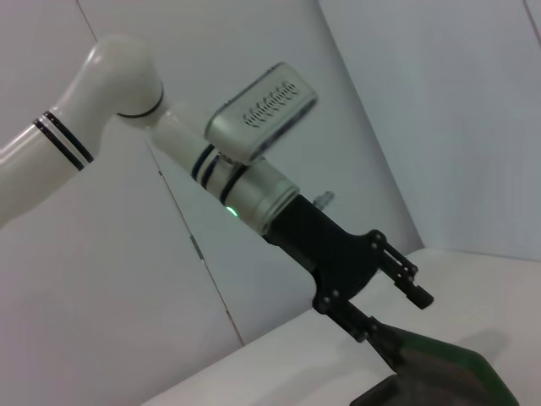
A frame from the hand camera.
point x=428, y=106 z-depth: 27.5 in.
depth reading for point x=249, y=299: 32.7 in.
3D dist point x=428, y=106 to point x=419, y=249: 11.7 in.
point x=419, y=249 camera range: 35.4 in.
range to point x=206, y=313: 31.8 in.
